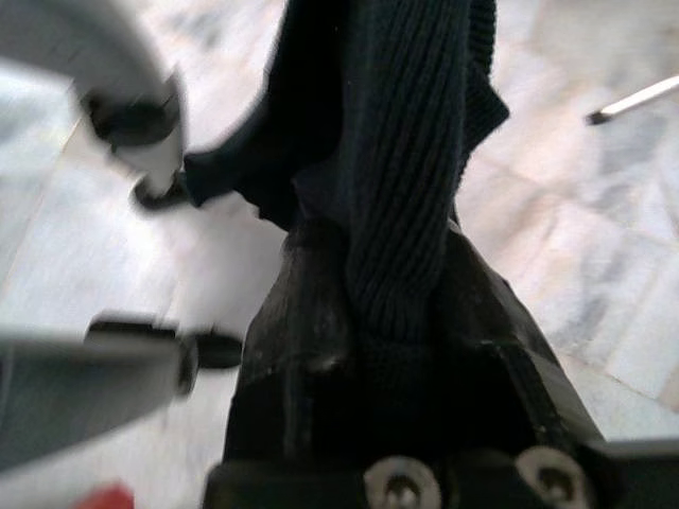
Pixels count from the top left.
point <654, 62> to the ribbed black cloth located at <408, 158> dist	110.5 cm.
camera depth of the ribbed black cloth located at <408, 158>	5.8 cm.
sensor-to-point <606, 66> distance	87.3 cm.
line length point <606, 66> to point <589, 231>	35.8 cm.
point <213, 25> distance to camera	80.7 cm.
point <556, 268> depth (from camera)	78.4 cm.
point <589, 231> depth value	80.1 cm.
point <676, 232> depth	81.6 cm.
